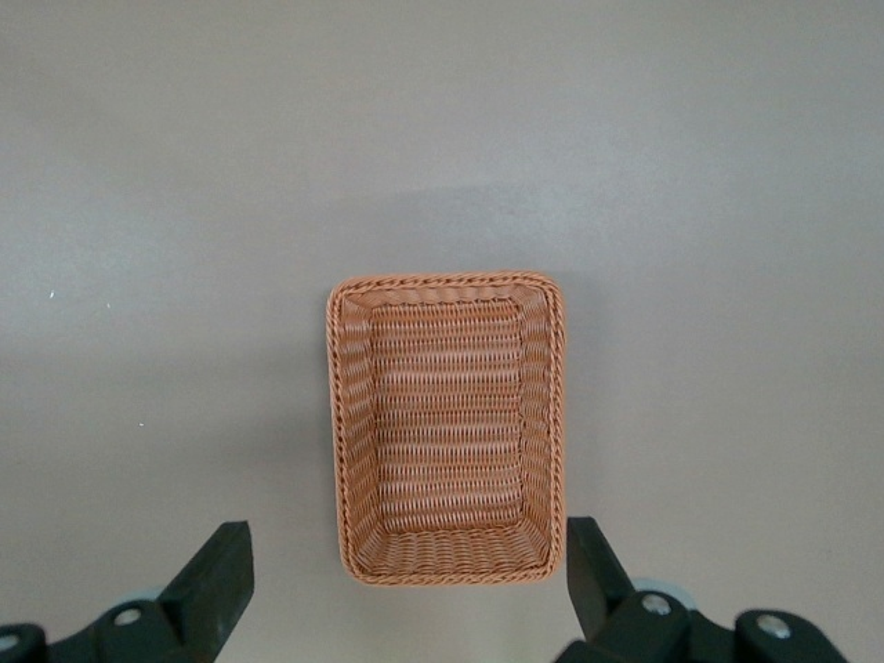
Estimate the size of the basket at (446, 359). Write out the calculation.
Real size ~ 33.0 cm
Opposite edges: (444, 275), (450, 583)
Apparent size = sqrt((450 - 444)**2 + (583 - 275)**2) = 308 px
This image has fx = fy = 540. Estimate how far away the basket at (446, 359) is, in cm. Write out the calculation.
Depth = focal length * real size / apparent size = 540 * 33.0 / 308 = 57.9 cm
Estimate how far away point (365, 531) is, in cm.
60.2
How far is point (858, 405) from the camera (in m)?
0.608
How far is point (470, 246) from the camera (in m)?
0.596
